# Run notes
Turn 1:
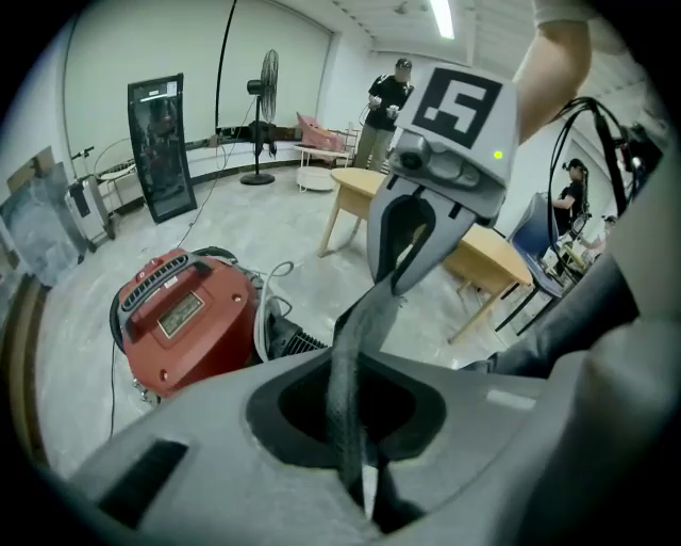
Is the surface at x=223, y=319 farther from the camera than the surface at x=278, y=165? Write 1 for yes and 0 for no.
0
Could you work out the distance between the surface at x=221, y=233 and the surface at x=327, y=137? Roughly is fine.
2025 mm
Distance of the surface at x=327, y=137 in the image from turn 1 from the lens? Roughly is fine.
1938 mm
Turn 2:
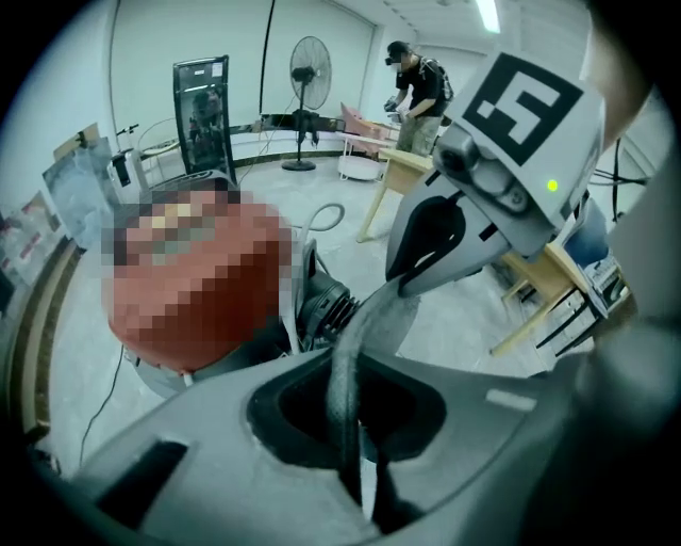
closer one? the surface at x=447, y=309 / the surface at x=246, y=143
The surface at x=447, y=309
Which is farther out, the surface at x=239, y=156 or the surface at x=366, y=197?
The surface at x=239, y=156
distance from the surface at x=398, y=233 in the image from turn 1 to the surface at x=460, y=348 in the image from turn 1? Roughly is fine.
879 mm
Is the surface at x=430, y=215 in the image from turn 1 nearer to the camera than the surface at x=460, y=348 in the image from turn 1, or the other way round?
The surface at x=430, y=215 in the image from turn 1
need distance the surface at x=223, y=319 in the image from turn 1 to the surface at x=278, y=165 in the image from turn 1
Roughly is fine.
2906 mm
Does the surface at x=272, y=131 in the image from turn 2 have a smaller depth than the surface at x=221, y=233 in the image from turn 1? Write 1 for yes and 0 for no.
0
